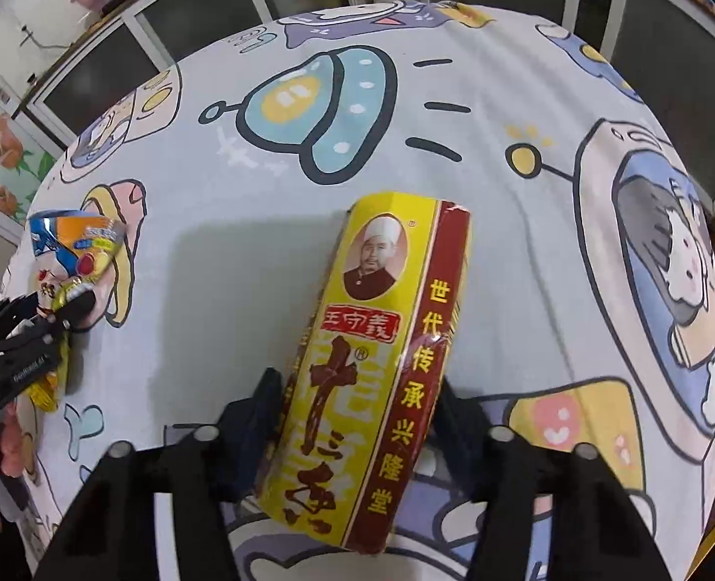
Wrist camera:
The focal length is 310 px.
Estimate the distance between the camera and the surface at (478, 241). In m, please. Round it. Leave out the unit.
0.14

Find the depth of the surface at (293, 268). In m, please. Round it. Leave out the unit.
0.15

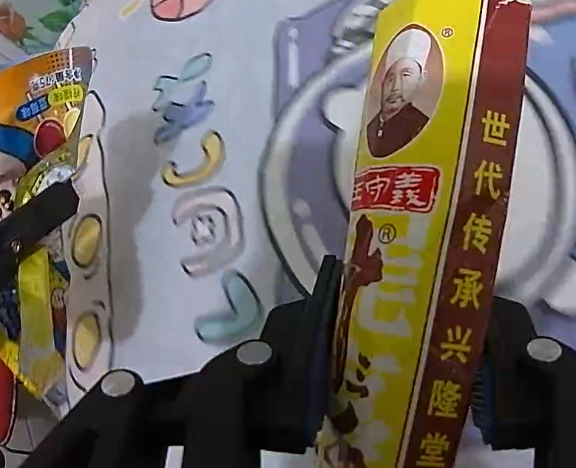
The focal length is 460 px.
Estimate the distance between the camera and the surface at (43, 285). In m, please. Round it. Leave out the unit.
0.19

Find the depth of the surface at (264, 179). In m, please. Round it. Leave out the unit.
0.26

